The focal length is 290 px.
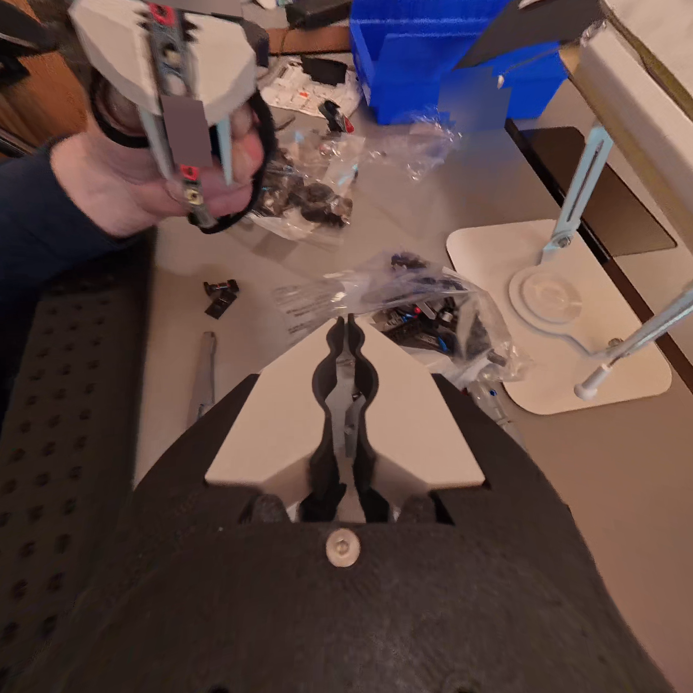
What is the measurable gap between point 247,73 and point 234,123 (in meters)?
0.035

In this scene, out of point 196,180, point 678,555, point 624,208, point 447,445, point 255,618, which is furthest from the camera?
point 624,208

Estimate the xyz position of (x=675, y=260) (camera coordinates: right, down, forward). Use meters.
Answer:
(0.393, -0.102, 0.347)

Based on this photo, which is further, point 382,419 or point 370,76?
point 370,76

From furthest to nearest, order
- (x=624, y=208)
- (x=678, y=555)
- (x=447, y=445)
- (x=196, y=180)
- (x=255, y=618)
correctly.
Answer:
(x=624, y=208)
(x=678, y=555)
(x=196, y=180)
(x=447, y=445)
(x=255, y=618)

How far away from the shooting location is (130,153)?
0.184 m

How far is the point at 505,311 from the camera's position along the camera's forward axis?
12.07 inches

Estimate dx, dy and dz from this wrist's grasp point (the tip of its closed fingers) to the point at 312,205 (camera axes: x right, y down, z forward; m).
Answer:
(-0.037, -0.136, 0.160)

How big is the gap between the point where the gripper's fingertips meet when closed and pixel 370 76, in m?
0.437

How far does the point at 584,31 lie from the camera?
0.679ft

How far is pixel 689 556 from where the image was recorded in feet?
0.721

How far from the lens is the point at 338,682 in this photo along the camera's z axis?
3.7 centimetres

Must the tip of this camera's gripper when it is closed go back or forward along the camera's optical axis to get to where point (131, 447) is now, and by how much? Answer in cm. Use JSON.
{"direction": "forward", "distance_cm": 8.4}

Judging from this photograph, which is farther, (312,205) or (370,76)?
(370,76)

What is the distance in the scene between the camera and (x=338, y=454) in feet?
0.807

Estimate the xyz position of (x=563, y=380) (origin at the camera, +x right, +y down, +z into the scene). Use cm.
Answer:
(20.5, 3.2, 27.5)

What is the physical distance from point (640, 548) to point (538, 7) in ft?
1.534

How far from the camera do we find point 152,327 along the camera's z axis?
0.290 meters

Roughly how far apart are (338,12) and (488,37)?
342 millimetres

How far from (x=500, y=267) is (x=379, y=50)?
47.2 centimetres

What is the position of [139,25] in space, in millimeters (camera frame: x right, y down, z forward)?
(-72, -112, 101)

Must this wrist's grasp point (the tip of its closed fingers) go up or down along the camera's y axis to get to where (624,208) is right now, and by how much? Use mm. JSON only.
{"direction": "up", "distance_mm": 167}

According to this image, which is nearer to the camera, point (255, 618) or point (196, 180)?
point (255, 618)

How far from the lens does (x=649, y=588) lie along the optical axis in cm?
21.1

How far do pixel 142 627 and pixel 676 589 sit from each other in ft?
1.133

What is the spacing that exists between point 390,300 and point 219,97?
201 mm

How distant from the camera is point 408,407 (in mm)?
82
